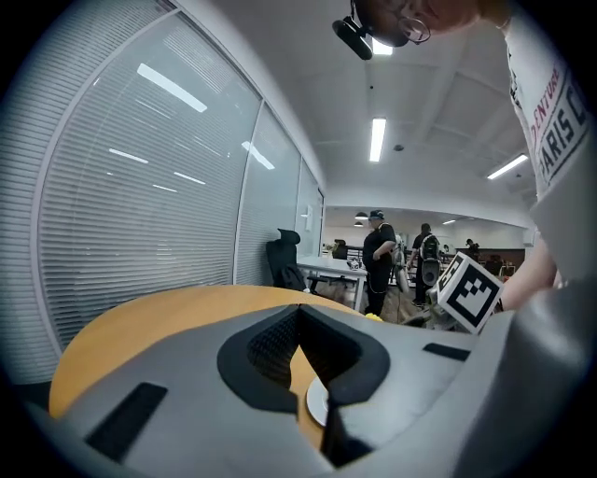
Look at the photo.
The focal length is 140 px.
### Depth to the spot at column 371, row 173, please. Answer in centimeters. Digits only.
354.9

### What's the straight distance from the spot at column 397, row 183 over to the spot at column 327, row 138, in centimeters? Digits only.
229.1

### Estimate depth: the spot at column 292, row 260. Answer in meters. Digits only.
1.552

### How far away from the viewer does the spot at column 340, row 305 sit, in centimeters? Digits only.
65.5

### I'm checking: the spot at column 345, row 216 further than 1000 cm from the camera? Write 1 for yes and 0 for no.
0

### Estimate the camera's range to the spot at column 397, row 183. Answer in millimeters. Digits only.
3327

